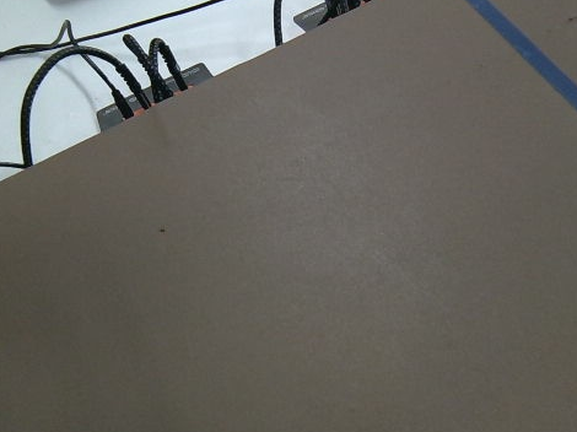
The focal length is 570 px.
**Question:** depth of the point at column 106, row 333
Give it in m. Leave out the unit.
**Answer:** 0.265

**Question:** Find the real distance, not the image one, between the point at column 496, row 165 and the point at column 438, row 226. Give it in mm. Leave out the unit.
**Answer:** 45

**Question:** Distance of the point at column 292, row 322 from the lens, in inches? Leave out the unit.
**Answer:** 10.0

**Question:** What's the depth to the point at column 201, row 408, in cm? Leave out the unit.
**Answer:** 23.9

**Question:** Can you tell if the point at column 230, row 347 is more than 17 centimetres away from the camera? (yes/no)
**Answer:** Yes.

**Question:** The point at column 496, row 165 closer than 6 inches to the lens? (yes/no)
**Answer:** No.

